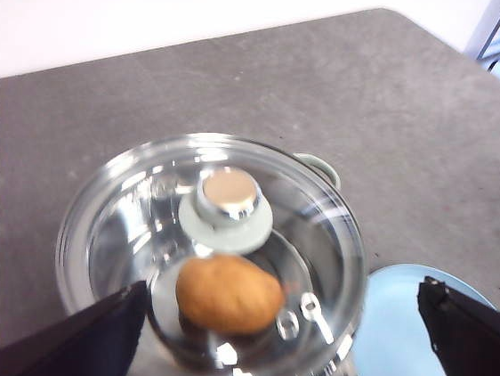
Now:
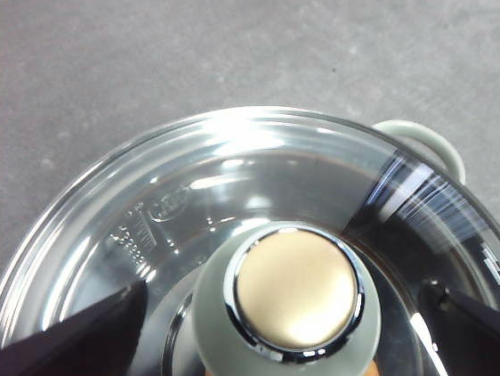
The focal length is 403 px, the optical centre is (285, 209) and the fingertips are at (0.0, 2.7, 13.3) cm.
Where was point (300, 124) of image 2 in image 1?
[246, 147]
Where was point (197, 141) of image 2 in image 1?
[184, 150]
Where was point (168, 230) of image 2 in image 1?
[157, 211]
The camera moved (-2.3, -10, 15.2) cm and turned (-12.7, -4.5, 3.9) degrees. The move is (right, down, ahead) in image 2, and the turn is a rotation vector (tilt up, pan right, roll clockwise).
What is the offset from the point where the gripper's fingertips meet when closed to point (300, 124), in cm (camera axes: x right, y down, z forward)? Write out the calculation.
In image 1: (246, 147)
Lens distortion: small
Without the rotation = (246, 147) rotated by (12.7, 4.5, -3.9) degrees = (269, 53)
Shift in y = 53 - 124 = -71 px
Pixels from centre = 53 - 209 = -156 px
Depth = (focal length * move down - pixels from centre * move ahead) / shift = (403 * (-10) - (-156) * 15.2) / (-71) = (-4030 - (-2371.2)) / (-71) = -1658.8 / (-71) = 23.4 cm
Right of the camera = (x - centre x) * depth / focal length = (300 - 285) * 23.4 / 403 = 0.9 cm
Down from the camera = (y - centre y) * depth / focal length = (124 - 209) * 23.4 / 403 = -4.9 cm
Offset = (right, down, depth) - fingertips = (0.9, -4.9, 23.4) - (0.0, 2.7, 13.3) = (0.9, -7.6, 10.1) cm
Between the fingers? no
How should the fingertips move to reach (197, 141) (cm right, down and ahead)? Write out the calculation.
In image 1: (184, 150)
Lens distortion: small
Without the rotation = (184, 150) rotated by (12.7, 4.5, -3.9) degrees = (205, 62)
Shift in y = 62 - 141 = -79 px
Pixels from centre = 62 - 209 = -147 px
Depth = (focal length * move down - pixels from centre * move ahead) / shift = (403 * (-10) - (-147) * 15.2) / (-79) = (-4030 - (-2234.4)) / (-79) = -1795.6 / (-79) = 22.7 cm
Right of the camera = (x - centre x) * depth / focal length = (197 - 285) * 22.7 / 403 = -5.0 cm
Down from the camera = (y - centre y) * depth / focal length = (141 - 209) * 22.7 / 403 = -3.8 cm
Offset = (right, down, depth) - fingertips = (-5.0, -3.8, 22.7) - (0.0, 2.7, 13.3) = (-5.0, -6.5, 9.4) cm
Between the fingers? no
